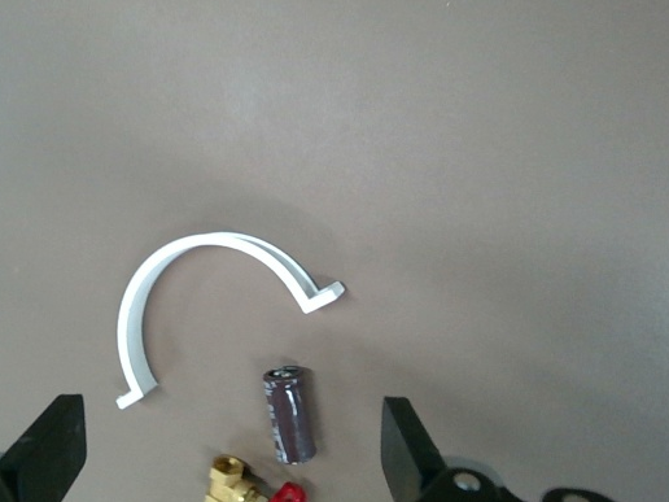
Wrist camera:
how wide would u say the dark brown cylindrical capacitor is
Report lengths in centimeters.

2.6 cm

How long is the dark brown cylindrical capacitor in reality? Report lengths in centimeters.

6.7 cm

